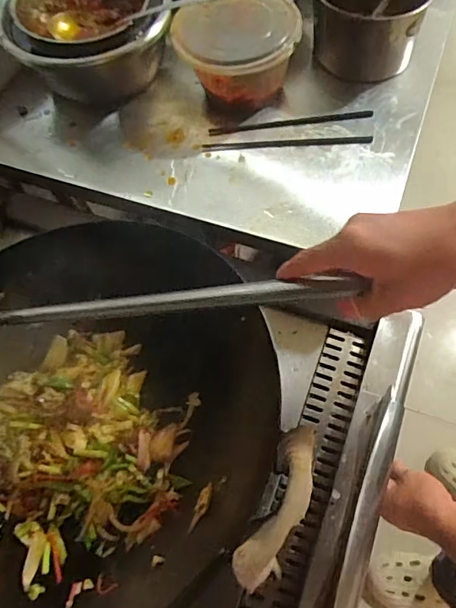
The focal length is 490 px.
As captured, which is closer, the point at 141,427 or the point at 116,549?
the point at 116,549

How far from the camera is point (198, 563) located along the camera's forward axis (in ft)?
1.470

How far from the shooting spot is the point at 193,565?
17.71 inches

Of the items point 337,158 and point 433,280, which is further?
point 337,158

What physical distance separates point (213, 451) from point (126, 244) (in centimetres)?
25.1

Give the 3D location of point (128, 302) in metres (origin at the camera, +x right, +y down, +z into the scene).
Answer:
(-0.085, -0.002, 0.457)

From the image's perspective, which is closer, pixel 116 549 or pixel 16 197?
pixel 116 549

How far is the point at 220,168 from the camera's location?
68.0cm

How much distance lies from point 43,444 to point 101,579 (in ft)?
0.562

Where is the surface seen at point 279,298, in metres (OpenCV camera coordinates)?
(0.044, -0.005, 0.407)

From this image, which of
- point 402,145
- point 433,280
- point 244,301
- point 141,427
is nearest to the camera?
point 433,280

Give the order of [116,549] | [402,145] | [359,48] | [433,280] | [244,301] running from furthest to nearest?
[359,48]
[402,145]
[116,549]
[244,301]
[433,280]

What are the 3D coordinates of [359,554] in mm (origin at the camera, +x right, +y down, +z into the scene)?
(146, 275, 536)

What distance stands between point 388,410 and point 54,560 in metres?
0.393

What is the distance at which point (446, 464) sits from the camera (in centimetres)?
119.1

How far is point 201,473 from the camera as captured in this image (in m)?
0.537

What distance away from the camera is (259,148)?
68.4cm

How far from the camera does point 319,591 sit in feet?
1.675

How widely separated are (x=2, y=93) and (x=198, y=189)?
0.330m

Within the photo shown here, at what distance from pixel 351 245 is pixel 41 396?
0.450m

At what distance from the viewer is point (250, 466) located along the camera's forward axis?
0.467 m

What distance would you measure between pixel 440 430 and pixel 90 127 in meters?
1.108

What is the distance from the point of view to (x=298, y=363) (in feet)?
2.188
